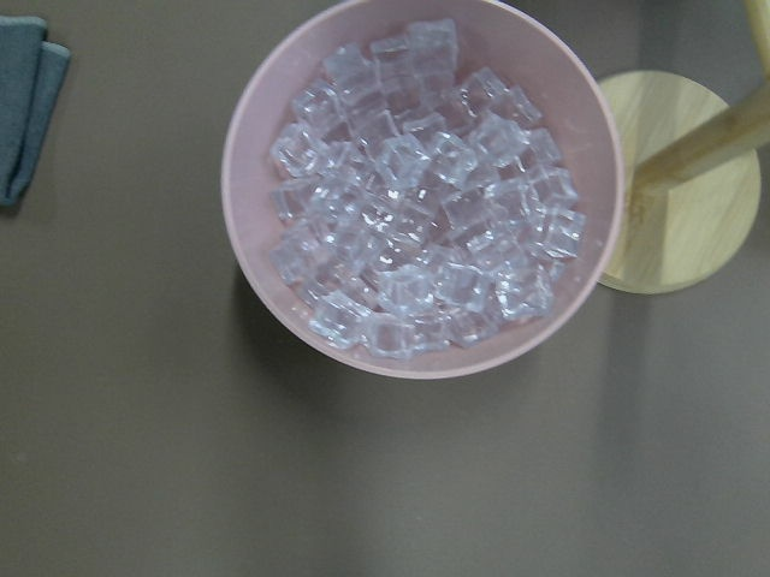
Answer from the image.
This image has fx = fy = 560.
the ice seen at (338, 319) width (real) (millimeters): 28
